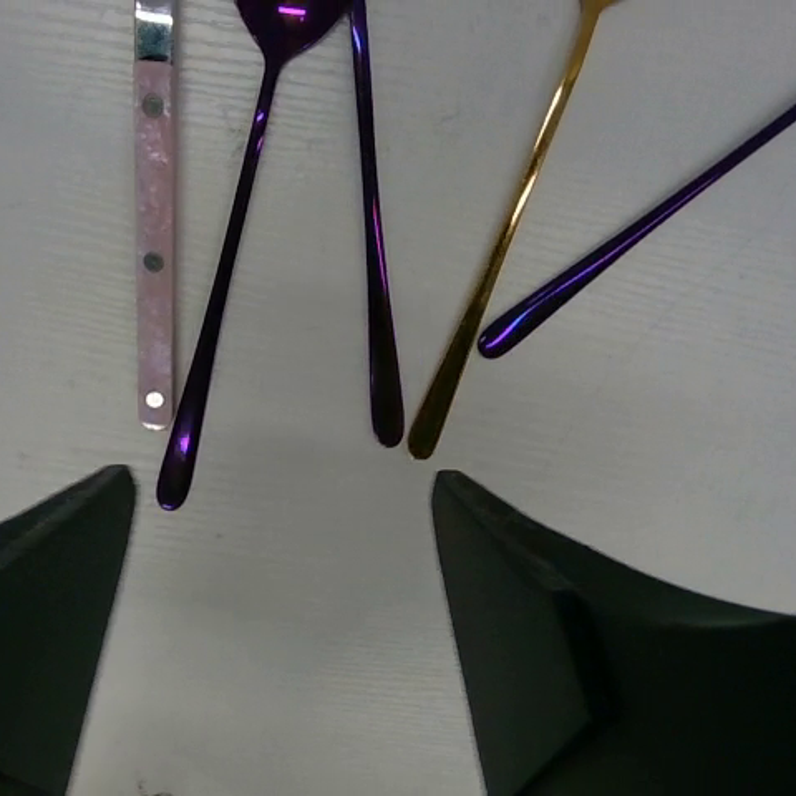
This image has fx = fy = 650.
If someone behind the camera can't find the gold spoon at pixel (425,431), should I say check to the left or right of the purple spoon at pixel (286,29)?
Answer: right
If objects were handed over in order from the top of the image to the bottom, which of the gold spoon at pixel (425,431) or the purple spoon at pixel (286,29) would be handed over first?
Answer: the purple spoon
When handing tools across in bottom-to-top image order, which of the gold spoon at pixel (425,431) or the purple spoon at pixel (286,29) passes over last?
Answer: the purple spoon
